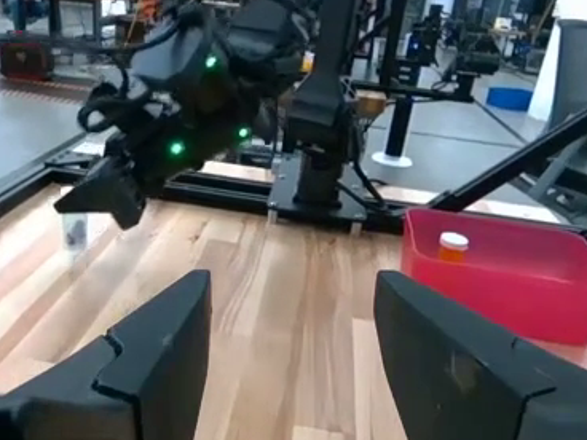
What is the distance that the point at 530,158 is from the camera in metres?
0.645

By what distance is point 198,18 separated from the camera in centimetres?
41.8

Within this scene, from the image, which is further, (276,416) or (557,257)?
(557,257)

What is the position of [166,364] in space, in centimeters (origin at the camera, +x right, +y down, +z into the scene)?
(-1.7, 1.9, 6.8)

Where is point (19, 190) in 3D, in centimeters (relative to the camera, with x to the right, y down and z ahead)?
(-34.8, -3.7, 62.9)

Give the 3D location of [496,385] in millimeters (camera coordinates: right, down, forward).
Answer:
(25, 21, 68)

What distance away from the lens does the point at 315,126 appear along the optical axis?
0.630 meters

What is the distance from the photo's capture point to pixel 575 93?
7.343 ft

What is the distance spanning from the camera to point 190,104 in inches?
16.91

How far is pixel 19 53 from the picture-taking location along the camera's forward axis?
466.1 cm

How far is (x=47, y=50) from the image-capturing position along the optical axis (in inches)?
183.72

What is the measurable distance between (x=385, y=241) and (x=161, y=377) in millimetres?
621

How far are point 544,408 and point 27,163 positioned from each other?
11.128 feet

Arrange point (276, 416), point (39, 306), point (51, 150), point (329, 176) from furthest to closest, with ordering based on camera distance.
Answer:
point (51, 150)
point (329, 176)
point (39, 306)
point (276, 416)

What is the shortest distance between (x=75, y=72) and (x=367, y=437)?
5596mm

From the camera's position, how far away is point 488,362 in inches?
2.78

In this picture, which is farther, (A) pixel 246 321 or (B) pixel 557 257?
(B) pixel 557 257

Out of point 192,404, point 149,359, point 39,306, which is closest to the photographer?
point 149,359

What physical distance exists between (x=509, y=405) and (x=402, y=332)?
0.098 ft

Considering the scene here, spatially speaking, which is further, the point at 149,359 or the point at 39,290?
the point at 39,290

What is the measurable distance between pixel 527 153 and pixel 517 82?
4.986 metres

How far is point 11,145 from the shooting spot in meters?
3.228

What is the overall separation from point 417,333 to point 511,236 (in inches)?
21.70
